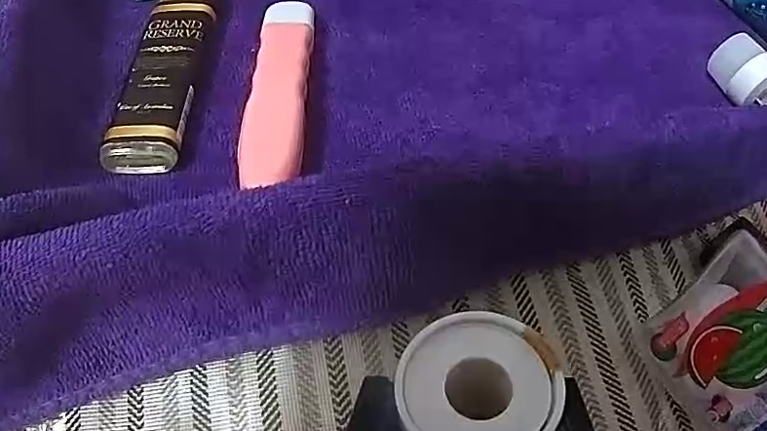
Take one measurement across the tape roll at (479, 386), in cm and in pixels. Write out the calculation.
Physical size ~ 2.9 cm
Opposite edges: (399, 416), (565, 389)
Apparent size = sqrt((565 - 399)**2 + (416 - 389)**2) = 168 px
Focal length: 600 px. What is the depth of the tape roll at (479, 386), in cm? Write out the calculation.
Distance from the camera = focal length * physical size / apparent size = 600 * 2.9 / 168 = 10.4 cm
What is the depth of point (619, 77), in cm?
19.8
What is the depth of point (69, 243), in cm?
9.2
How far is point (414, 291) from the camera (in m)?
0.13
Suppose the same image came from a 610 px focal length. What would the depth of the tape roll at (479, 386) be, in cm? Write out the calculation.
Distance from the camera = focal length * physical size / apparent size = 610 * 2.9 / 168 = 10.5 cm
